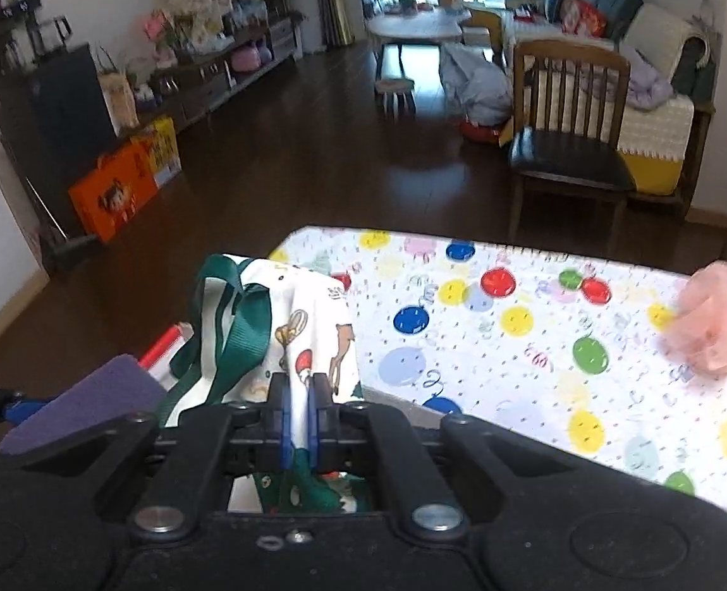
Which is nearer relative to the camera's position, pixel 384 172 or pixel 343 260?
pixel 343 260

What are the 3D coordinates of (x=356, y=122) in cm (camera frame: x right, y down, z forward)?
(-2.9, -107.6, 282.2)

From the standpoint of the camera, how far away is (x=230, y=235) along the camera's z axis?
1.98 m

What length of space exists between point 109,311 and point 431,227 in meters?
1.34

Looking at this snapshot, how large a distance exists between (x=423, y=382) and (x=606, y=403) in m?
0.19

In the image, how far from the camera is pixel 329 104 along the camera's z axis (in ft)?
10.22

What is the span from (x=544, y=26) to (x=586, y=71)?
210.4cm

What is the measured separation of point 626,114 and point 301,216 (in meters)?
1.46

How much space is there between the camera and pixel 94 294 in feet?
5.66

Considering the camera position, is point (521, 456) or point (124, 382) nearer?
point (521, 456)

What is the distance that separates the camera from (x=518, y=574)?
0.153ft

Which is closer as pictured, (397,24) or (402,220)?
(402,220)

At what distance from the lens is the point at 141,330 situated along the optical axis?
5.131 ft

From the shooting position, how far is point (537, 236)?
5.757 feet

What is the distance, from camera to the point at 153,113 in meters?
2.37

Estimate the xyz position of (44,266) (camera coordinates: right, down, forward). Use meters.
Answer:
(-1.472, -0.124, 1.831)

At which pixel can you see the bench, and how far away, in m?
(500,347), 0.477 m

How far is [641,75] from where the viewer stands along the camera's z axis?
145.0 cm
